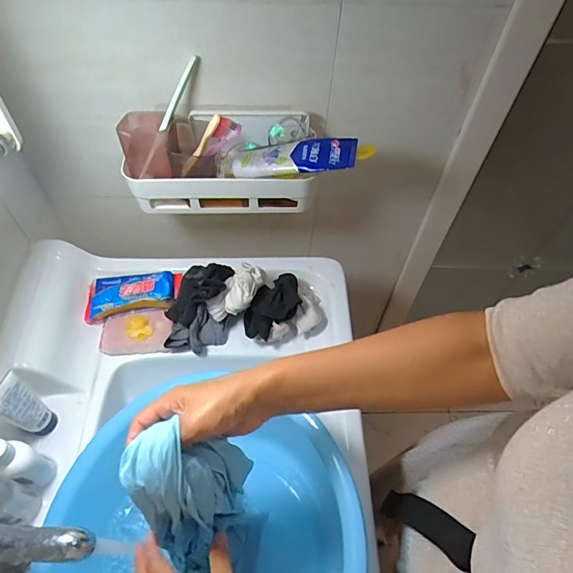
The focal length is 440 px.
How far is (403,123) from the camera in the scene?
0.626 metres

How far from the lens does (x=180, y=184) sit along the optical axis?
0.559 metres

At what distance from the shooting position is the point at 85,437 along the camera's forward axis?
0.586 meters

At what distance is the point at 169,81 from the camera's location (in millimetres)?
569

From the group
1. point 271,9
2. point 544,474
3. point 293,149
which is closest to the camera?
point 544,474

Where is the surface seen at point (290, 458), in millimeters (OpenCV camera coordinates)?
(5, 229, 580)

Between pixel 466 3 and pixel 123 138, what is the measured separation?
1.425 ft

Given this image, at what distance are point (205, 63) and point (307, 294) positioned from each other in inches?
14.08

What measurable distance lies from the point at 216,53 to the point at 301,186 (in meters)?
0.190

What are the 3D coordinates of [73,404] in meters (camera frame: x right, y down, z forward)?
(-0.295, 0.163, 0.604)

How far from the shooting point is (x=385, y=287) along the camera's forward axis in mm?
951

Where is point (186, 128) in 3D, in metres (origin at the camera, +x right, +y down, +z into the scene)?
(-0.140, -0.221, 0.607)

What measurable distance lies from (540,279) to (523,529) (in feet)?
3.806

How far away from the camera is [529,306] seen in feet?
1.090

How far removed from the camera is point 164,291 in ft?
2.173

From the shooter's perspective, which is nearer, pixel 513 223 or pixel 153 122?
pixel 153 122

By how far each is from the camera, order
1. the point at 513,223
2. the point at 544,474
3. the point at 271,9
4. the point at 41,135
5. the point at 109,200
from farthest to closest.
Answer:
the point at 513,223 > the point at 109,200 > the point at 41,135 > the point at 271,9 > the point at 544,474

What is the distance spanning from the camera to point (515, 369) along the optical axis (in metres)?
0.338

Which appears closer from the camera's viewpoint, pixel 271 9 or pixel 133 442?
pixel 133 442

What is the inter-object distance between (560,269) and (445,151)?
747mm

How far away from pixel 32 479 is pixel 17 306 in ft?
0.818

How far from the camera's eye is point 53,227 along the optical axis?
75.4cm

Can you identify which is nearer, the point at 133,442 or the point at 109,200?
the point at 133,442
